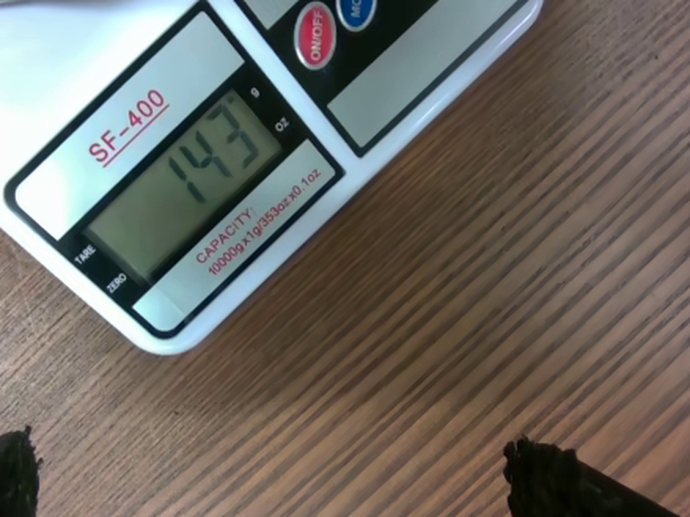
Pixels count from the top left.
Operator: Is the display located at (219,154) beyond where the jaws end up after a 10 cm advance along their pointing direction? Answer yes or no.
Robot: no
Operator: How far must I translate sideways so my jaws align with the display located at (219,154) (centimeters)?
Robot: left 1.7 cm
